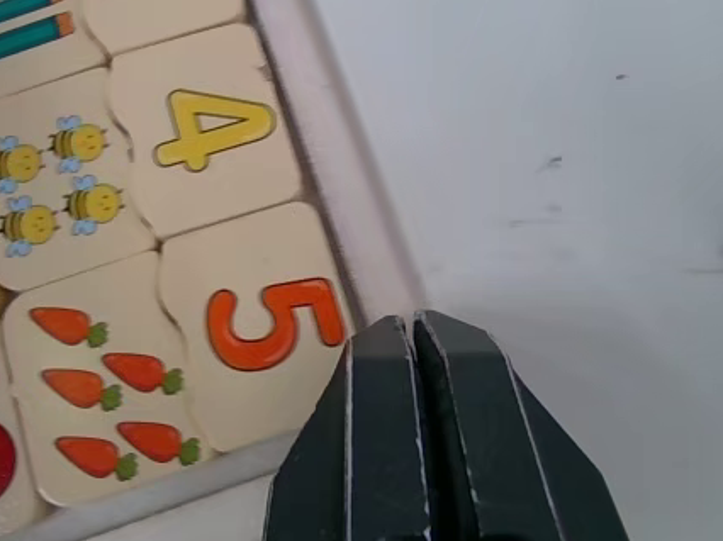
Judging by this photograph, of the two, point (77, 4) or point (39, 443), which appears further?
point (77, 4)

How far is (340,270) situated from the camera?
112mm

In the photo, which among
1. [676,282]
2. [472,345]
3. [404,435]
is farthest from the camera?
[676,282]

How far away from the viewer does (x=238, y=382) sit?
4.14 inches

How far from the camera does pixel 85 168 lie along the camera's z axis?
0.114 meters

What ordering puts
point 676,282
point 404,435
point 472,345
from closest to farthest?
point 404,435 → point 472,345 → point 676,282

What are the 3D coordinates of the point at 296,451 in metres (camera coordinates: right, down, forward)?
(-0.007, 0.019, 0.069)

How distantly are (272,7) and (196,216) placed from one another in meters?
0.042

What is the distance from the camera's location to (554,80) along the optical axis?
121 mm

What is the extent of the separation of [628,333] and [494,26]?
6.0cm

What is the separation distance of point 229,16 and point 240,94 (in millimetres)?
16

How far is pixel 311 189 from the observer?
11.5 centimetres

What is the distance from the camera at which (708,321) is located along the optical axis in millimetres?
110

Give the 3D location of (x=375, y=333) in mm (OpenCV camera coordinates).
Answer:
(2, 9, 96)

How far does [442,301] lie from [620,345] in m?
0.030

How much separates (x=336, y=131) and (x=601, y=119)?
47 mm

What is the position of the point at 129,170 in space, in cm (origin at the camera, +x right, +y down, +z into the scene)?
(-4.0, -1.7, 11.4)

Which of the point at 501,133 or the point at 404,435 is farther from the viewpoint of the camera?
the point at 501,133

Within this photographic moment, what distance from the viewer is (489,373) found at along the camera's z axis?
0.079 meters

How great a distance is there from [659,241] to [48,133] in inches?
4.20

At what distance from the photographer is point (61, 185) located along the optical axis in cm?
11.3

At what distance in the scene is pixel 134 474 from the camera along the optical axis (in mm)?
101

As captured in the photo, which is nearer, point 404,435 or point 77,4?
point 404,435
